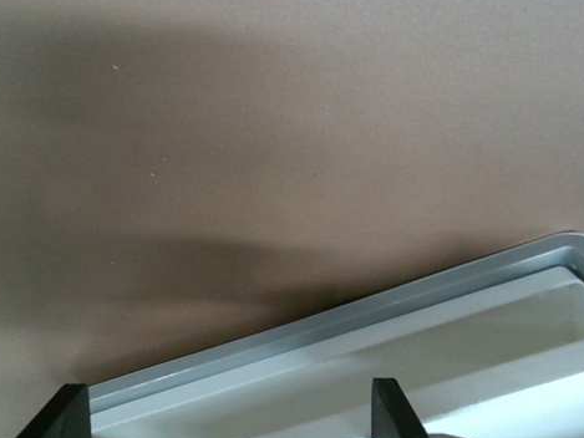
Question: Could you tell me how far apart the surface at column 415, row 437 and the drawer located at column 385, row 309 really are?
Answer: 10.7 centimeters

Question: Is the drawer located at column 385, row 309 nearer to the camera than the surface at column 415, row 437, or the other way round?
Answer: the surface at column 415, row 437

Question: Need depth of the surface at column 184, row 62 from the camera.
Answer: 18.1 centimeters

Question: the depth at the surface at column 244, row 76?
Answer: 18.5 centimeters

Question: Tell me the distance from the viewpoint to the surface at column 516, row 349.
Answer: 21.8 centimeters

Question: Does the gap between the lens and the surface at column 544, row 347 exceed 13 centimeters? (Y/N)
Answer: Y

